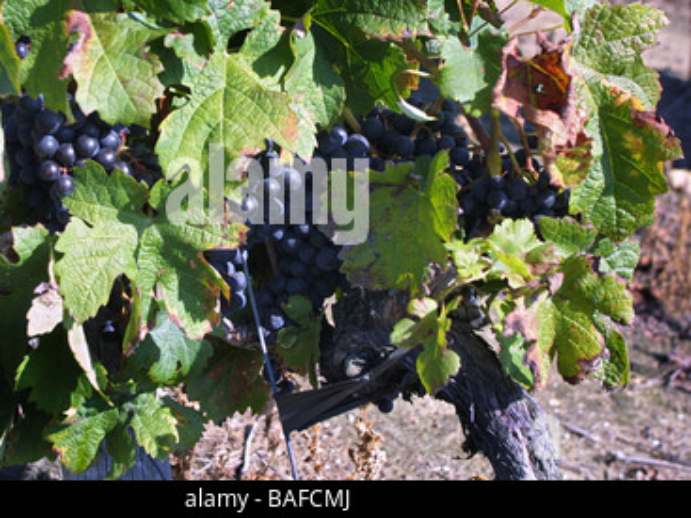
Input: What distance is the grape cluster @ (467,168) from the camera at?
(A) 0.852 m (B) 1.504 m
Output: A
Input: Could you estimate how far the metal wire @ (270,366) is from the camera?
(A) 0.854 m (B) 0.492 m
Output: A
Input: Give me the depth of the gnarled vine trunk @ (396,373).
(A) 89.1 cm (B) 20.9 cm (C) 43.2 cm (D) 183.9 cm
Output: A
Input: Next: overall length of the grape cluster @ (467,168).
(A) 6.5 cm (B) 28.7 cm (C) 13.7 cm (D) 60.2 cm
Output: C
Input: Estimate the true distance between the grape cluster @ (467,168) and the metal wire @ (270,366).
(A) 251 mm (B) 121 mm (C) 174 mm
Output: C
